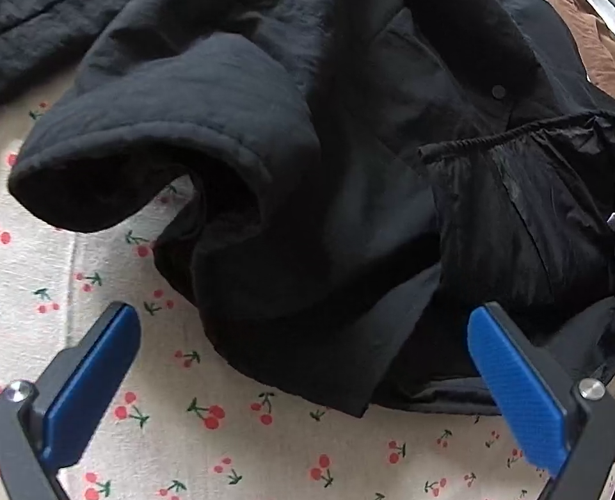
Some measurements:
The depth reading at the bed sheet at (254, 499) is 16.2 cm.
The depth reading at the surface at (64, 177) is 12.3 cm.
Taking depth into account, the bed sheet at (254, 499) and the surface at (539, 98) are 38.7 cm apart.
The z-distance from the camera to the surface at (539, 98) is 30.9 cm.
